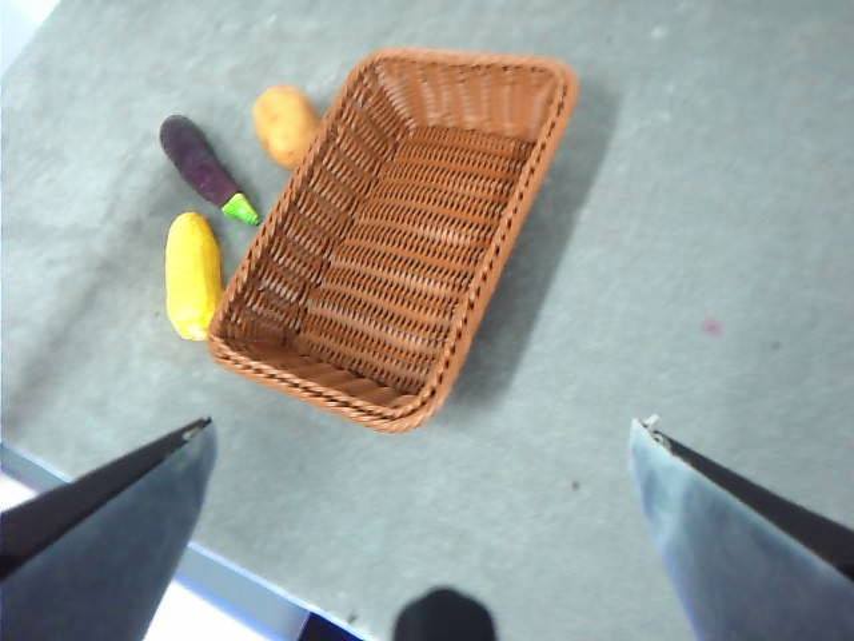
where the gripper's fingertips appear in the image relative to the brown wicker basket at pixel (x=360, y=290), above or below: below
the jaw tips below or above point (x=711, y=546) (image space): above
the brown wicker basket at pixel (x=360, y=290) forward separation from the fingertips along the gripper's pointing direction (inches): 13.0
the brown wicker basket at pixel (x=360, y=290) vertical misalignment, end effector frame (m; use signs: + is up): -0.077
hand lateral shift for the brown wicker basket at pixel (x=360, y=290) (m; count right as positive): -0.059
